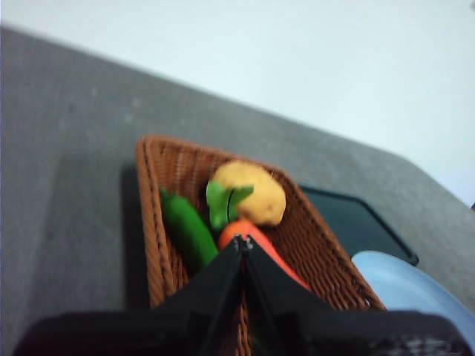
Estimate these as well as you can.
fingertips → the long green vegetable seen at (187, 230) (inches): 6
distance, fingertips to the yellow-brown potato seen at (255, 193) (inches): 8
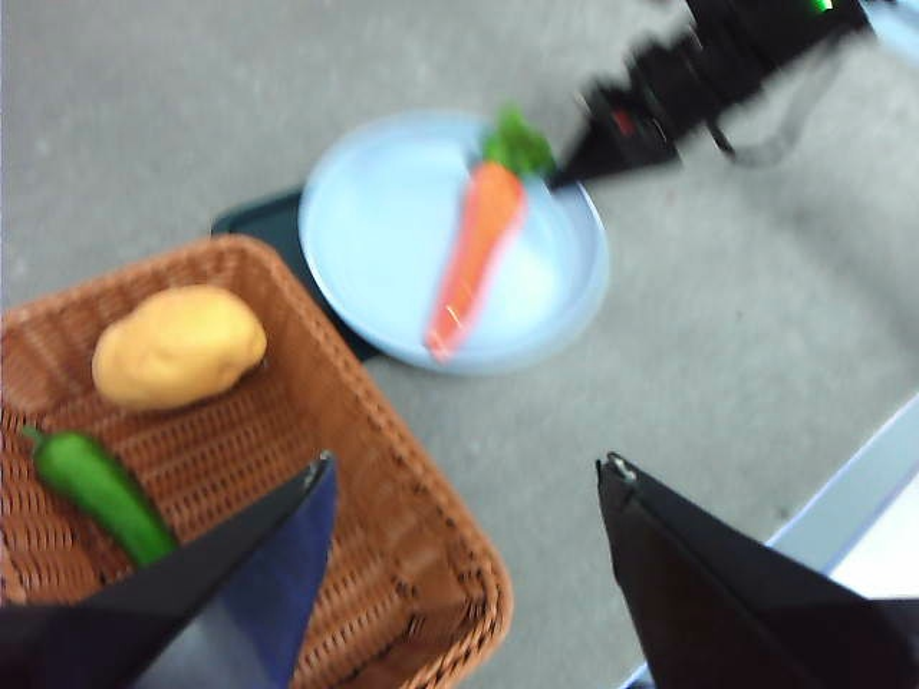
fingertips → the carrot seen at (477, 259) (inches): 15
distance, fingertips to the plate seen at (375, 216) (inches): 16
